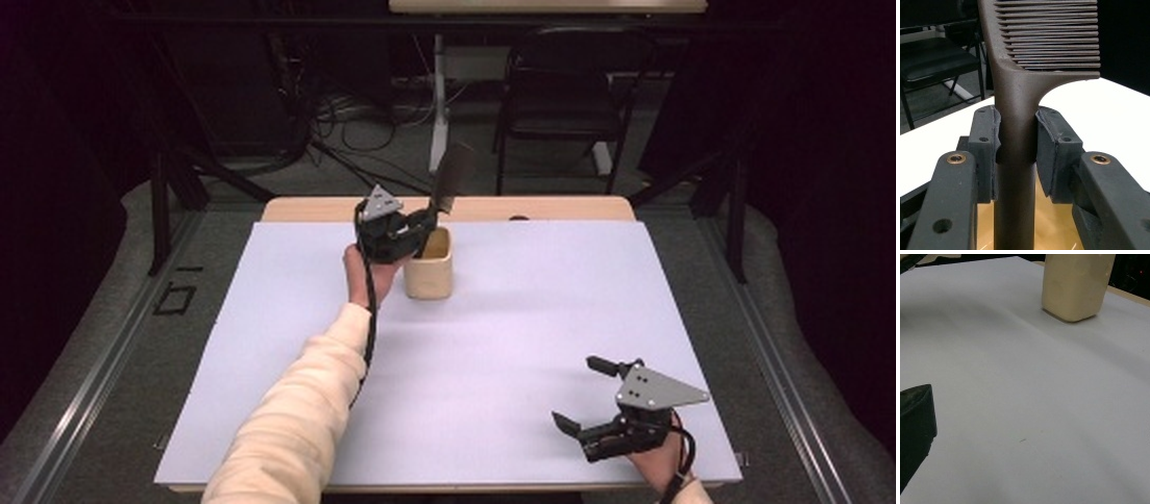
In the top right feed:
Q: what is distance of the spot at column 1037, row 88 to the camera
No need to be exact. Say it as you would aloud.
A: One hundred one millimetres.
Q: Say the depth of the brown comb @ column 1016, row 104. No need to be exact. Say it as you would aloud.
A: One hundred millimetres.
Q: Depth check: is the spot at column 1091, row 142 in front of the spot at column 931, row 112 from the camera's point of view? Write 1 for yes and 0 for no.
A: 1
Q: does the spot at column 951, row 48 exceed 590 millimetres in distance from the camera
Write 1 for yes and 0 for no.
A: 1
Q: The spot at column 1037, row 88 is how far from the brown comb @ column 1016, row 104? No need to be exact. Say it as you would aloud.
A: Twelve millimetres.
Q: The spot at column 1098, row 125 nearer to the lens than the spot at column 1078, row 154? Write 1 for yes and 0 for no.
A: 0
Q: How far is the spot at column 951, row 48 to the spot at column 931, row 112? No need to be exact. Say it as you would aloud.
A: Four hundred forty-four millimetres.
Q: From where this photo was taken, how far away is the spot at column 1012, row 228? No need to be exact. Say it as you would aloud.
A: One hundred five millimetres.
